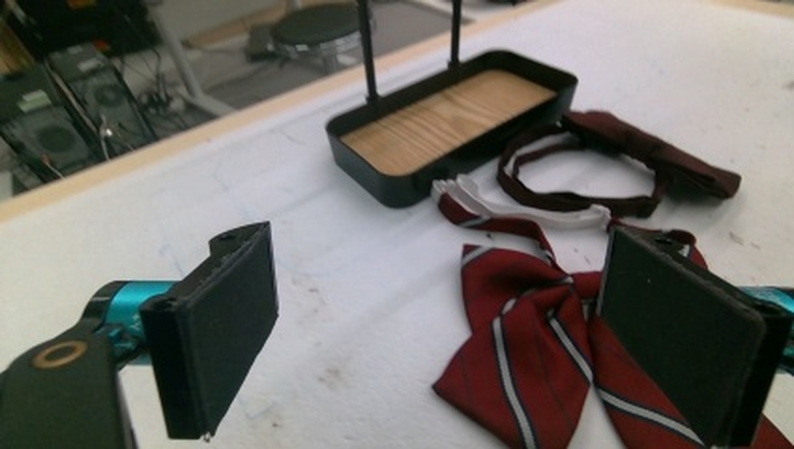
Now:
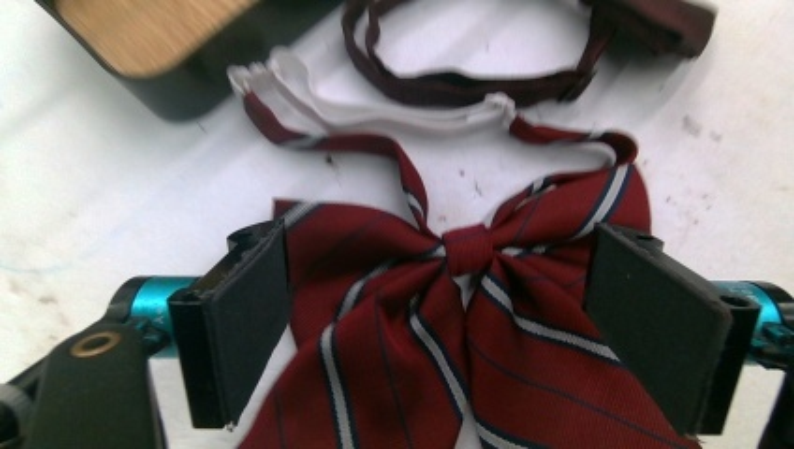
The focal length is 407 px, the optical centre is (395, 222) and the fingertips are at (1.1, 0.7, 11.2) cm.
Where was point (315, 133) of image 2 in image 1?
[484, 216]
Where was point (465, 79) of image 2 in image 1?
[577, 196]
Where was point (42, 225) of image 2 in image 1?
[312, 251]
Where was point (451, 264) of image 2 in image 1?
[577, 289]
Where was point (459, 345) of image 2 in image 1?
[584, 341]
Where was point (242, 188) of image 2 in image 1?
[434, 245]
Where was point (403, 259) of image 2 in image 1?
[545, 285]
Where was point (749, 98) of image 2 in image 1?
[777, 226]
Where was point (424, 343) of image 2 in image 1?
[559, 337]
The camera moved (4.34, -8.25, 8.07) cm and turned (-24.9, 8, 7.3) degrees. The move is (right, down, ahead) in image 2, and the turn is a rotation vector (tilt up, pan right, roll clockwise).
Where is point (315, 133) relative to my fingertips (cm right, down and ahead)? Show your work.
Same point in image 1: (484, 216)
Lens distortion: small
With the camera's turn undone = (484, 216) rotated by (24.9, -8, -7.3) degrees = (418, 19)
Parallax in y = 19 - 133 = -114 px
Pixels from centre = 19 - 222 = -203 px
Depth = (focal length * move down - pixels from centre * move ahead) / parallax = (407 * (-8.25) - (-203) * 8.07) / (-114) = (-3357.75 - (-1638.21)) / (-114) = -1719.54 / (-114) = 15.1 cm
Right of the camera = (x - centre x) * depth / focal length = (315 - 395) * 15.1 / 407 = -3.0 cm
Down from the camera = (y - centre y) * depth / focal length = (133 - 222) * 15.1 / 407 = -3.3 cm
Offset = (right, down, depth) - fingertips = (-3.0, -3.3, 15.1) - (1.1, 0.7, 11.2) = (-4.1, -4.0, 3.9) cm
Is that point where the fingertips would close? no
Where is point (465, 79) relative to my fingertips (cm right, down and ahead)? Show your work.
Same point in image 1: (577, 196)
Lens distortion: small
With the camera's turn undone = (577, 196) rotated by (24.9, -8, -7.3) degrees = (515, -15)
Parallax in y = -15 - 79 = -94 px
Pixels from centre = -15 - 222 = -237 px
Depth = (focal length * move down - pixels from centre * move ahead) / parallax = (407 * (-8.25) - (-237) * 8.07) / (-94) = (-3357.75 - (-1912.59)) / (-94) = -1445.16 / (-94) = 15.4 cm
Right of the camera = (x - centre x) * depth / focal length = (465 - 395) * 15.4 / 407 = 2.6 cm
Down from the camera = (y - centre y) * depth / focal length = (79 - 222) * 15.4 / 407 = -5.4 cm
Offset = (right, down, depth) - fingertips = (2.6, -5.4, 15.4) - (1.1, 0.7, 11.2) = (1.5, -6.1, 4.2) cm
Is that point where the fingertips would close? no
